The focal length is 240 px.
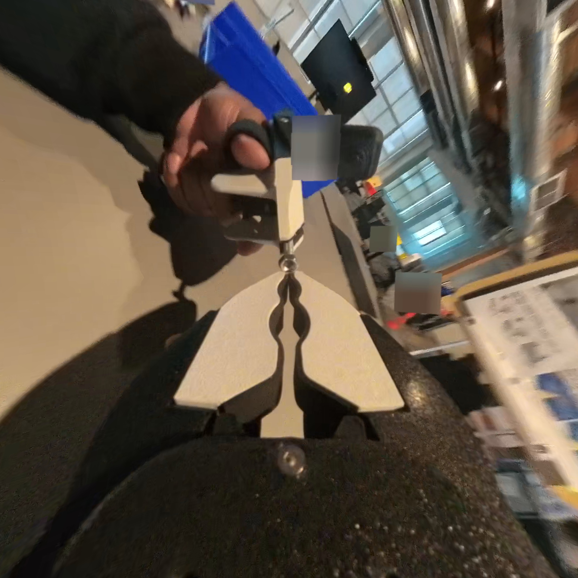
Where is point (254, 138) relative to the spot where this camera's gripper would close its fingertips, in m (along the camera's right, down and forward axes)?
(-0.022, -0.088, 0.016)

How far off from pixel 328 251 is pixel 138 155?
14.30 inches

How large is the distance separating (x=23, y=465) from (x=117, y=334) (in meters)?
0.07

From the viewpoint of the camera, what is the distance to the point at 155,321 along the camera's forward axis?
0.17 meters

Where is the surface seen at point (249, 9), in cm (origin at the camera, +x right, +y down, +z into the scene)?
(-69.7, -491.5, 426.8)

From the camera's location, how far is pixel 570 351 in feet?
1.19

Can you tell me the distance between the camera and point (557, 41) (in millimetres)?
1953

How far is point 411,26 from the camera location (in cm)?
435.9

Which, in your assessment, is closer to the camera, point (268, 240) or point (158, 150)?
point (268, 240)

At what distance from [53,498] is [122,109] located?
0.871 feet

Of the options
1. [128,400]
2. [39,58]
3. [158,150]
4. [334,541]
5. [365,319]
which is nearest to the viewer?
[334,541]

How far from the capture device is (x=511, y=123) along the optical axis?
2811mm

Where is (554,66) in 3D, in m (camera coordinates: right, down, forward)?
(2.302, -1.929, 2.104)

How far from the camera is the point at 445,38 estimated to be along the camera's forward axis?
12.281 feet

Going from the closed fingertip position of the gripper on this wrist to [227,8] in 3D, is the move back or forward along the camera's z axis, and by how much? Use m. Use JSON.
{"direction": "forward", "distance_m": 0.274}

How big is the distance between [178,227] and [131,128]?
0.12 metres

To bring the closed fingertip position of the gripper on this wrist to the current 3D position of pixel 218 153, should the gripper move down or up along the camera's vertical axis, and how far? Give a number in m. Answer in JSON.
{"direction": "up", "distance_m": 0.095}

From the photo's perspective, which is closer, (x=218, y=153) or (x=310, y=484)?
(x=310, y=484)

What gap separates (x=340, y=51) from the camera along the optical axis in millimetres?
4214

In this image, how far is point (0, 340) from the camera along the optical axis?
0.11 metres

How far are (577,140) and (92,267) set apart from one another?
224.97 inches

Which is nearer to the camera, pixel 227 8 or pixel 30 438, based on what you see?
pixel 30 438

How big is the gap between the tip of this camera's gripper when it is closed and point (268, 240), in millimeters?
40

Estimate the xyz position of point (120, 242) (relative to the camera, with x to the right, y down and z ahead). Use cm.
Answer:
(-12.5, -3.4, 18.1)

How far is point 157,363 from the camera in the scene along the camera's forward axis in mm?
73

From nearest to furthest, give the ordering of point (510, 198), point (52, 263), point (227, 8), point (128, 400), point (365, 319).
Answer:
point (128, 400) → point (365, 319) → point (52, 263) → point (227, 8) → point (510, 198)

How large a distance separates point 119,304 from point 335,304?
0.14 meters
